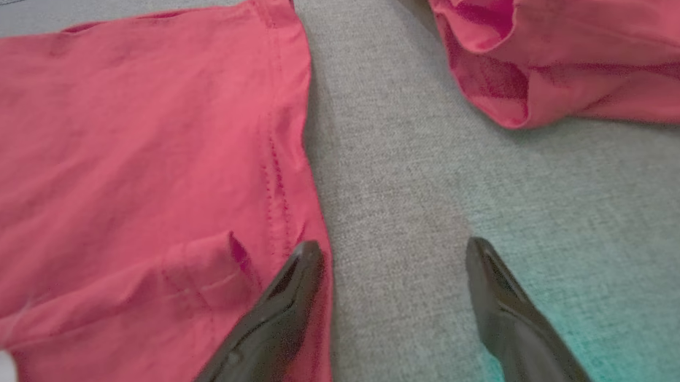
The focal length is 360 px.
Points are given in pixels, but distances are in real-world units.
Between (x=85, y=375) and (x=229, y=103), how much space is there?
3.83 inches

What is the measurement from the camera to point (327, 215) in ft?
0.359

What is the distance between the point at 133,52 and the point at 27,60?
4.7cm

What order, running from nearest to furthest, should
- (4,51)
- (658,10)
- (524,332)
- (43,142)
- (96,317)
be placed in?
1. (524,332)
2. (96,317)
3. (658,10)
4. (43,142)
5. (4,51)

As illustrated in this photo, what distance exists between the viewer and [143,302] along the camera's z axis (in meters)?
0.096

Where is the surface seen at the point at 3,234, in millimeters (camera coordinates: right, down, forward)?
(-102, 13, 118)

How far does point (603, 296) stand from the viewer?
3.35 inches

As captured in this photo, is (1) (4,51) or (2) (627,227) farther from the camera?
(1) (4,51)

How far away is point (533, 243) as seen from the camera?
0.096 meters

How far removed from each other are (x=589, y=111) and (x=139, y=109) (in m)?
0.167

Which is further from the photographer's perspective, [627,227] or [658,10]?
[658,10]

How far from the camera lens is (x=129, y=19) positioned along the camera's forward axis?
19.1 cm

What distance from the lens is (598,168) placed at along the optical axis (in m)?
0.110

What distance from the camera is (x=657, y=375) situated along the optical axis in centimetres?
7.3

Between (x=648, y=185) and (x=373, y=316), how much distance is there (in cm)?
9.8

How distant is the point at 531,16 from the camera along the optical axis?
0.101m

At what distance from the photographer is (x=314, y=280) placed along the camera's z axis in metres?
0.093

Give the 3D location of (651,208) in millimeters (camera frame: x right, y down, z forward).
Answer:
(96, 5, 99)

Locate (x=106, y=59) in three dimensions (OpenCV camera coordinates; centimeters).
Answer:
(-10.1, -5.7, 17.4)

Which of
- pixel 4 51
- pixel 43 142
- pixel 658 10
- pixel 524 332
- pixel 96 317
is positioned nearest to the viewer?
pixel 524 332

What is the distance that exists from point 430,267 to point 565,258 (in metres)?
0.038

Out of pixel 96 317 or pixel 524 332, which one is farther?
pixel 96 317

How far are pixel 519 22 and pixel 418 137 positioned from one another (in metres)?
0.045
